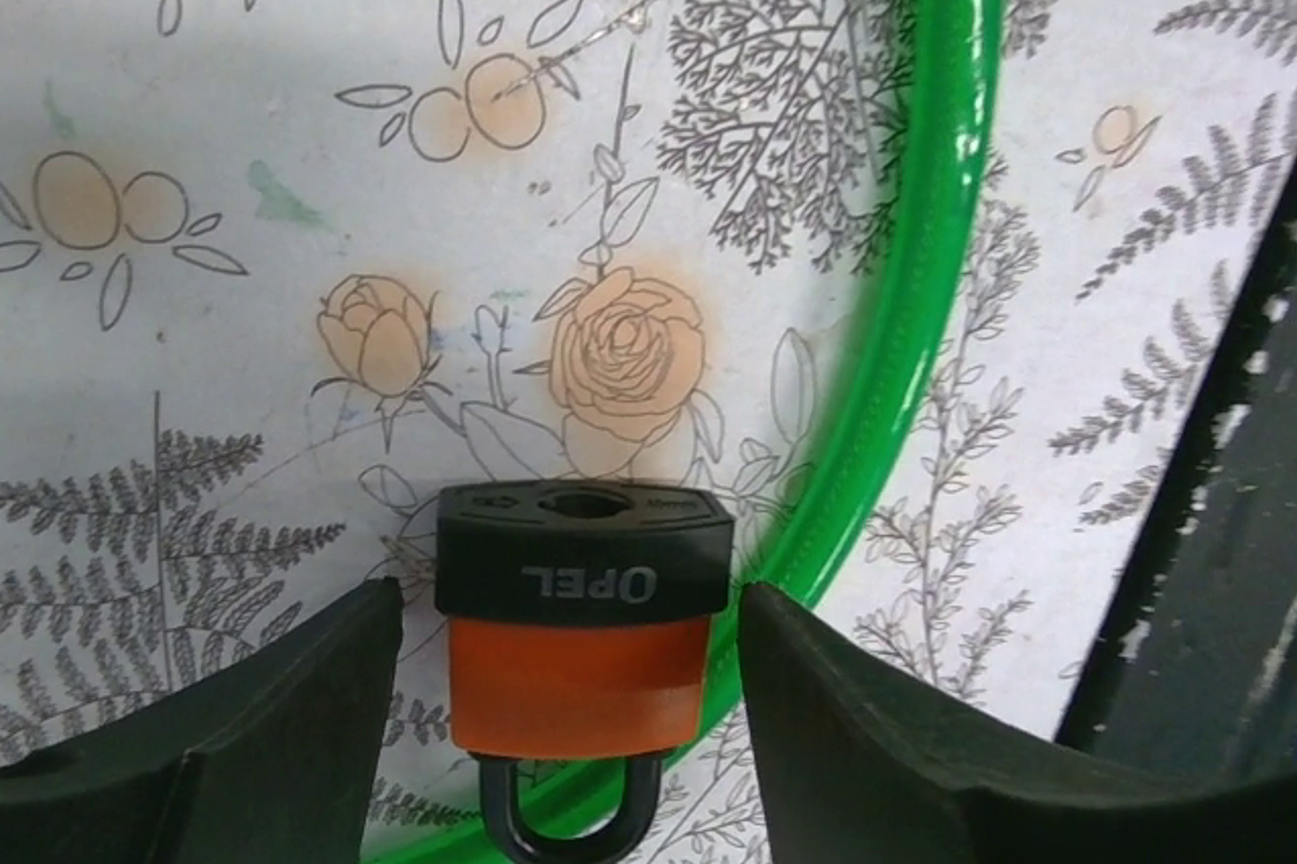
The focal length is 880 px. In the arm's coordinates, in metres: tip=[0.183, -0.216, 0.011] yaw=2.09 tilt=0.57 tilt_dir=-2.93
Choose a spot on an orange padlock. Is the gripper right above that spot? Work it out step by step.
Orange padlock: at (580, 680)
Going straight down, the gripper lands at: (568, 594)
Gap right in the picture ≈ -0.001 m
Gap up in the picture ≈ -0.008 m
Picture right, in the arm's axes = (cos(yaw), sin(yaw)) = (cos(2.09), sin(2.09)) = (-0.496, 0.868)
Picture up, in the arm's axes = (-sin(yaw), cos(yaw)) = (-0.868, -0.496)
Move = gap right * picture right + gap up * picture up = -0.001 * (-0.496, 0.868) + (-0.008) * (-0.868, -0.496) = (0.007, 0.003) m
New position = tip + move = (0.183, -0.216) + (0.007, 0.003) = (0.190, -0.213) m
Length of the move = sqrt(0.007^2 + 0.003^2) = 0.008 m
Lined up (within 0.02 m)? 0.008 < 0.02, so yes
